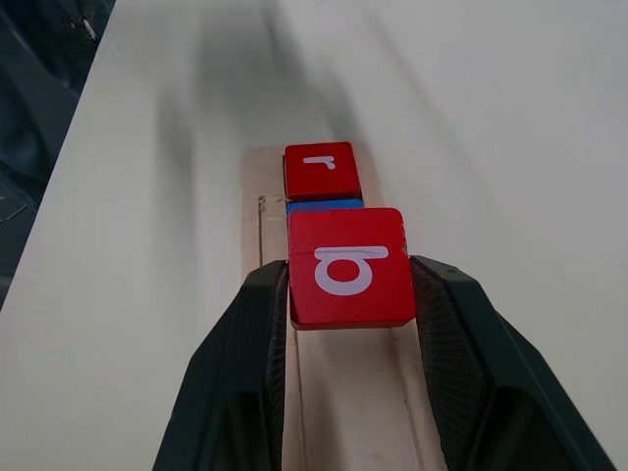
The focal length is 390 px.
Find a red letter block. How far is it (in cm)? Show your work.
Pixel: (349, 264)
Opposite edges: (290, 270), (409, 266)
Size in the image = √((409 − 290)² + (270 − 266)²) = 119 px
True size ≈ 3.0 cm
Distance from the camera = focal length × true size / size in the image = 390 × 3.0 / 119 = 9.8 cm
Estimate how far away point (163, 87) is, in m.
0.22
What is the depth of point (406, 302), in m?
0.09
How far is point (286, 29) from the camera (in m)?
0.26
